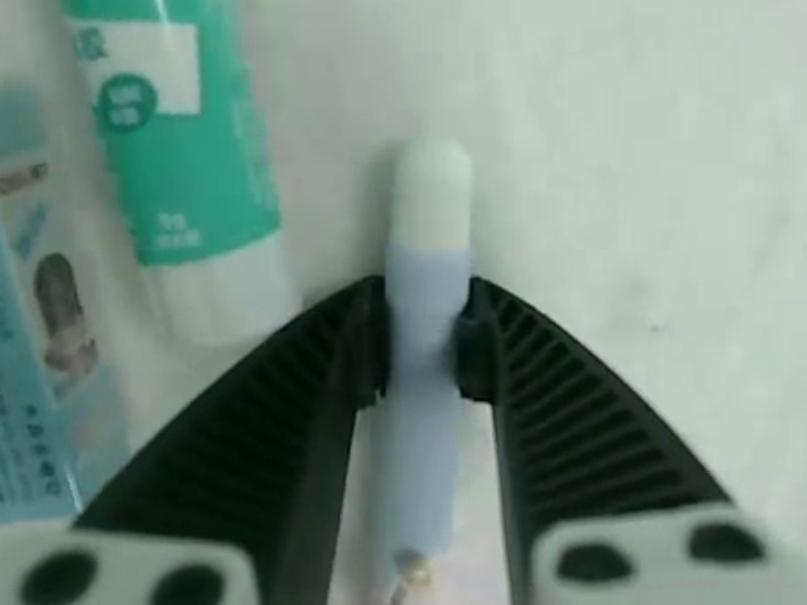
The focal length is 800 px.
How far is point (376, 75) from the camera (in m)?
0.144
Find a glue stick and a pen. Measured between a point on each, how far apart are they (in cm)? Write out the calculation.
Glue stick: pixel (160, 53), depth ~ 12.0 cm
Pen: pixel (416, 280), depth ~ 13.3 cm
Difference in the image plane ~ 5.2 cm
Depth difference = 13.3 - 12.0 = 1.3 cm
Straight-line distance = sqrt(difference in the image plane**2 + depth difference**2) = sqrt(5.2**2 + 1.3**2) = 5.4 cm
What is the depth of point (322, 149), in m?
0.147
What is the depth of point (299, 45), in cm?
14.2
